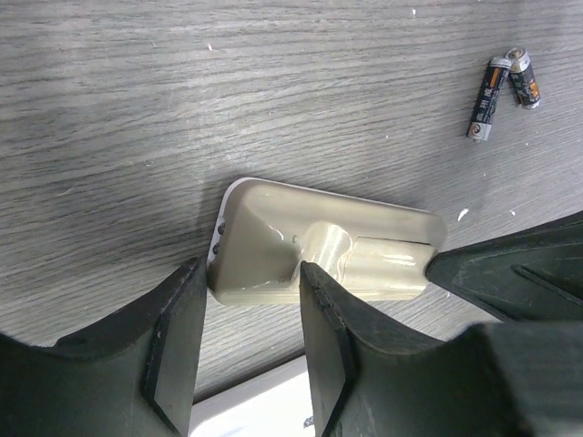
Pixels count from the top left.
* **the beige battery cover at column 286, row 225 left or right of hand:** right
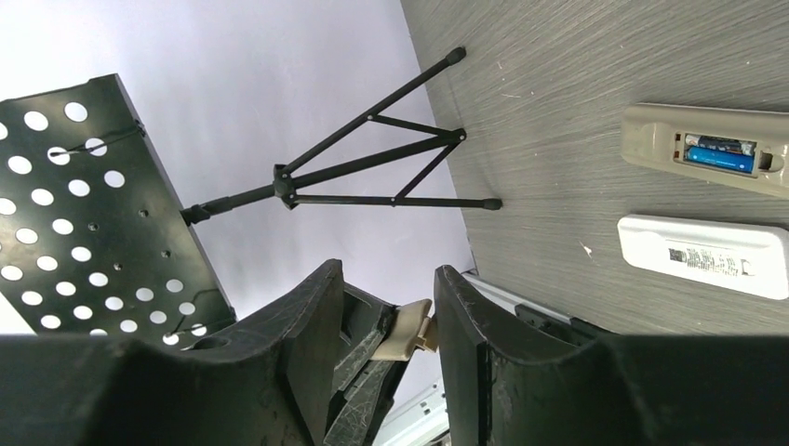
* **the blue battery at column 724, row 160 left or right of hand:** right
